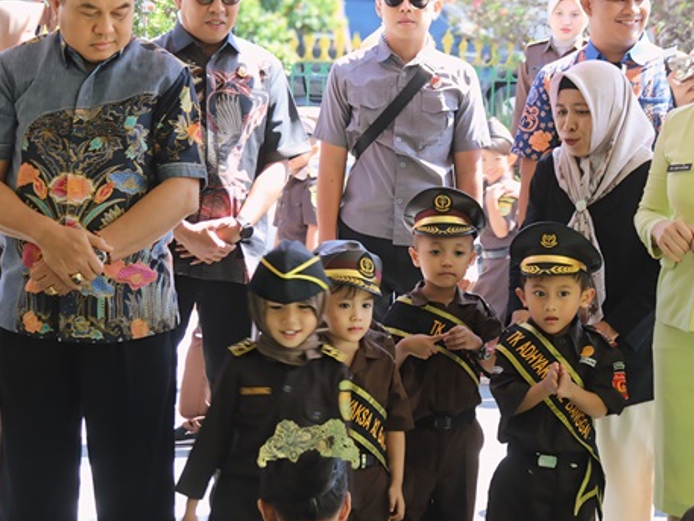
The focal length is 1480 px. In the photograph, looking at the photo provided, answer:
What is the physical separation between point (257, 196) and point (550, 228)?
1125 mm

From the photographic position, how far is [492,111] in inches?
497

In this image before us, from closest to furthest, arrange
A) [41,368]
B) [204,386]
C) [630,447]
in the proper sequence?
[41,368] < [630,447] < [204,386]

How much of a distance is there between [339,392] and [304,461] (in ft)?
2.16

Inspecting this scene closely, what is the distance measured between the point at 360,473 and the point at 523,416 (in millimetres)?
473

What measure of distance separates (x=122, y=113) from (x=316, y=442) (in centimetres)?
95

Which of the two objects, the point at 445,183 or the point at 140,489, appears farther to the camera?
the point at 445,183

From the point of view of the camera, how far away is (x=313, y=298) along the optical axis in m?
3.82

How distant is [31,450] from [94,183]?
72cm

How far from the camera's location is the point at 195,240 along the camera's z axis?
461 centimetres

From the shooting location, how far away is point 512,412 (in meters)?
4.09

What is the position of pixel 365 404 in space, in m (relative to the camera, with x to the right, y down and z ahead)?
(0.05, 0.39, 4.00)

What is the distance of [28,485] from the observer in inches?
149

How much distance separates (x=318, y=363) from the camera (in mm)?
3896

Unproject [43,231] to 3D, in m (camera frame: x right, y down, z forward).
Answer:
(-0.73, -0.07, 3.54)

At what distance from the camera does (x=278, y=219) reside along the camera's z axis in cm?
696

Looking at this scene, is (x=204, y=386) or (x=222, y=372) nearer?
(x=222, y=372)

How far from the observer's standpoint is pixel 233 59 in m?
4.75

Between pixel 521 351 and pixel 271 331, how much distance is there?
714mm

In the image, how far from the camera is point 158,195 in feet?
12.0

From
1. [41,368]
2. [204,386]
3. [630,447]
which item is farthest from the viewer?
[204,386]

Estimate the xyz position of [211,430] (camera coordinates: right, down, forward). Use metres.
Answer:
(-0.35, 0.44, 3.82)
